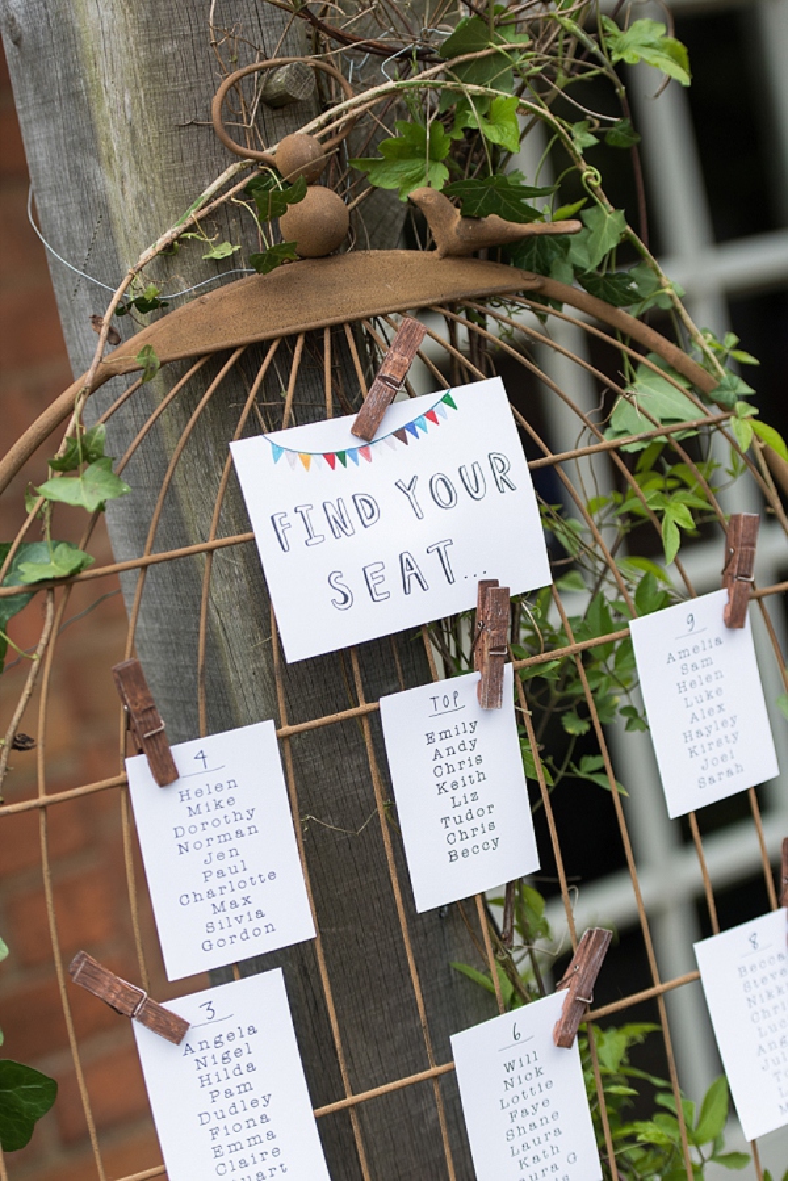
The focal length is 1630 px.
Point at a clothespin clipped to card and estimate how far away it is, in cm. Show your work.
Location: (389, 377)
Edge pixels: (359, 438), (416, 319)
Apparent span = √((416 - 359)² + (438 - 319)²) = 132 px
True span ≈ 7.1 cm
Distance = focal length × true span / apparent span = 1630 × 7.1 / 132 = 87.7 cm
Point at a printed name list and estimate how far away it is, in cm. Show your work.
Location: (221, 850)
Edge pixels: (213, 735), (229, 963)
Apparent span = √((229 - 213)² + (963 - 735)²) = 229 px
True span ≈ 12.0 cm
Distance = focal length × true span / apparent span = 1630 × 12.0 / 229 = 85.4 cm
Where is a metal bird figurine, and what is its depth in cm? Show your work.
Location: (476, 227)
Edge pixels: (414, 204), (581, 229)
Apparent span = √((581 - 414)² + (229 - 204)²) = 169 px
True span ≈ 9.4 cm
Distance = focal length × true span / apparent span = 1630 × 9.4 / 169 = 90.7 cm
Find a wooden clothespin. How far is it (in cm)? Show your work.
Location: (145, 720)
Edge pixels: (122, 661), (168, 782)
Apparent span = √((168 - 122)² + (782 - 661)²) = 129 px
True span ≈ 6.5 cm
Distance = focal length × true span / apparent span = 1630 × 6.5 / 129 = 82.1 cm
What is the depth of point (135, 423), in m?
0.927
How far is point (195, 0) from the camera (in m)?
0.886
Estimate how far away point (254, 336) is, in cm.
87.2
